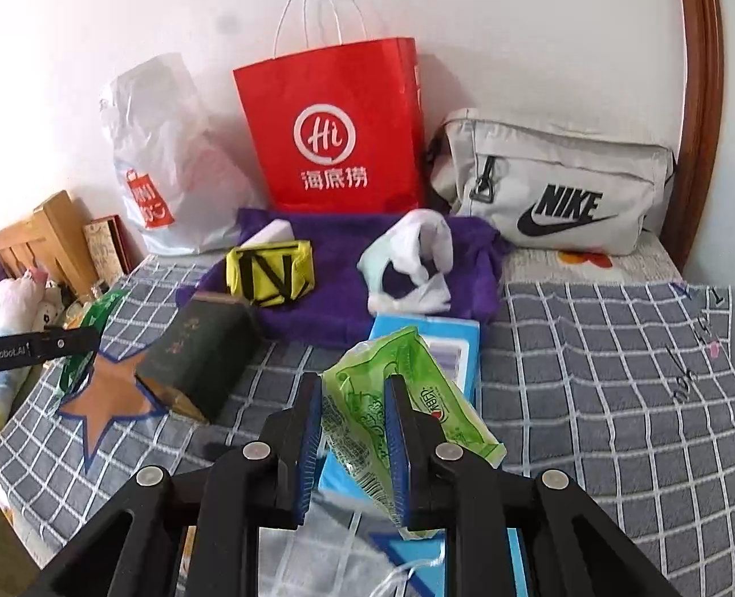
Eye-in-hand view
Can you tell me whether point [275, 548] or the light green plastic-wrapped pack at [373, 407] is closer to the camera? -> The closer one is the light green plastic-wrapped pack at [373, 407].
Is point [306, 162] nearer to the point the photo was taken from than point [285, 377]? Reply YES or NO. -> NO
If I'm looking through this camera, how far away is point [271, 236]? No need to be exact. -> 45 cm from the camera.
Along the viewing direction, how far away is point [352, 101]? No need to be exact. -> 39 cm from the camera.
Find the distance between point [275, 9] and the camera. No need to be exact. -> 41 cm from the camera.
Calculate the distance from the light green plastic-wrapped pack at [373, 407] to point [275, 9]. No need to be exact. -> roughly 59 cm
